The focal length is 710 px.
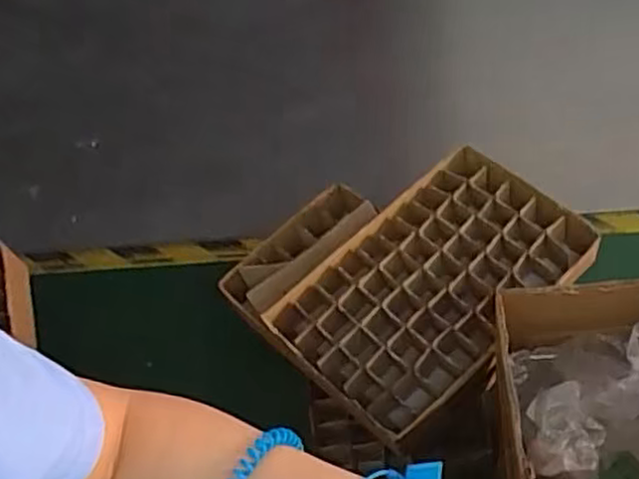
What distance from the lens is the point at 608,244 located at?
4.017 ft

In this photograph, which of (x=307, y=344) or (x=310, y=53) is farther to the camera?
(x=310, y=53)

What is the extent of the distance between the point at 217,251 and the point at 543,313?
2.408ft

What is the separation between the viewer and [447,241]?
1.00 metres

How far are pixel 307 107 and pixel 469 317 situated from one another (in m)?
0.87

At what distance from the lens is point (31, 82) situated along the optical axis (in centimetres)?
175.6

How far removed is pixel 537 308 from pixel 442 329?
206mm

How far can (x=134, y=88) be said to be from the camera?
1745mm

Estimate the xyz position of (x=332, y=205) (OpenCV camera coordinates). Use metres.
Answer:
(0.026, -0.053, 1.153)

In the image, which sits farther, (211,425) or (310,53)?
(310,53)

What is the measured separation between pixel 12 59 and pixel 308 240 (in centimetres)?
106.5

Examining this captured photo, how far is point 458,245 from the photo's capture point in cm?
100.1

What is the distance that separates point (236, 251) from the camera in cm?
133.3

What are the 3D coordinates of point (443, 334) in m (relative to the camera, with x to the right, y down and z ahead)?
(0.165, 0.125, 0.907)

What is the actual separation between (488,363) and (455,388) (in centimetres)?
6.0

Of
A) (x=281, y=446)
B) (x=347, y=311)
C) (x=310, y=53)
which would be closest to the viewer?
(x=281, y=446)

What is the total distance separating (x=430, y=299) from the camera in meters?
0.93

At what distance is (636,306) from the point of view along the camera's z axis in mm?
702

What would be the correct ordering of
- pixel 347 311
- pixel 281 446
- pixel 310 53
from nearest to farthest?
pixel 281 446 < pixel 347 311 < pixel 310 53

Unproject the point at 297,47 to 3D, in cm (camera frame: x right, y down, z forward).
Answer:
(-3.8, -42.2, 162.9)

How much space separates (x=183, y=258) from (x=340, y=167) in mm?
519

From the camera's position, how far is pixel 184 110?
1743 millimetres

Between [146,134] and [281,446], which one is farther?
[146,134]
